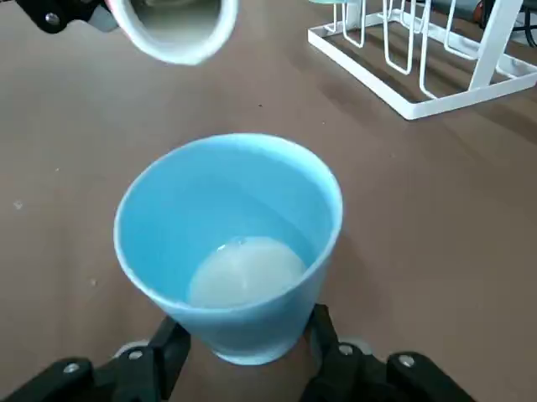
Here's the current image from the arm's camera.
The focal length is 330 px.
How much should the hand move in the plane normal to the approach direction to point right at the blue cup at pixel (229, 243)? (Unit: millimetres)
left by 12mm and up by 31mm
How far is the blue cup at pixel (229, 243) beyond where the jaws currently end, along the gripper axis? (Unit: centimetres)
roughly 1.8cm
